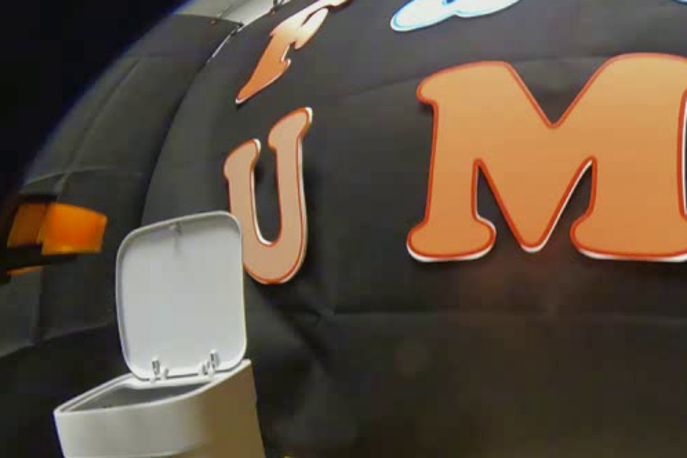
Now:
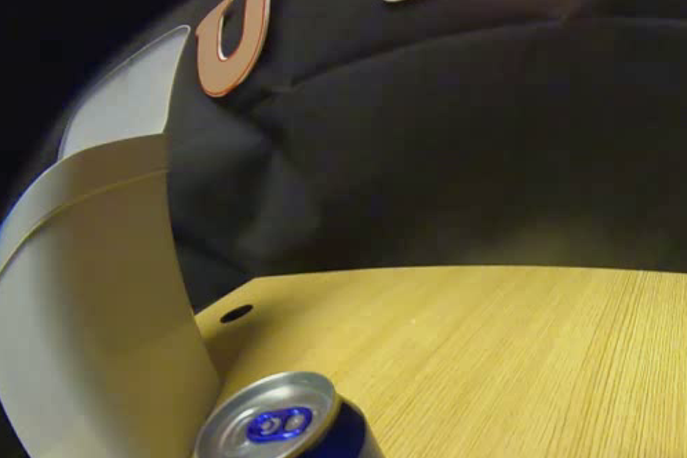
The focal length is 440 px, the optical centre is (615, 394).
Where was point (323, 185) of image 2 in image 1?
[362, 406]
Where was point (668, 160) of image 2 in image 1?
[626, 425]
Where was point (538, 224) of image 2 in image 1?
out of view
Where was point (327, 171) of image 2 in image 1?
[366, 396]
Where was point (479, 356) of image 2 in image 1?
out of view
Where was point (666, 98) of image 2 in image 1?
[626, 381]
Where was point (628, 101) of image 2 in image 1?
[598, 383]
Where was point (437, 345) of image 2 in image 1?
out of view
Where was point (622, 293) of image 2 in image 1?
out of view
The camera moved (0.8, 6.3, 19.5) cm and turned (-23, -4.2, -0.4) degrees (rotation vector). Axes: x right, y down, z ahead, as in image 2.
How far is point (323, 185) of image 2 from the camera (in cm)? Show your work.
Match in image 1: (362, 406)
Lens distortion: too large to triangulate
Depth by eye ≈ 38.2 cm
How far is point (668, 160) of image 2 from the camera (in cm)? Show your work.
Match in image 1: (626, 425)
Lens distortion: too large to triangulate
Depth by eye ≈ 35.2 cm
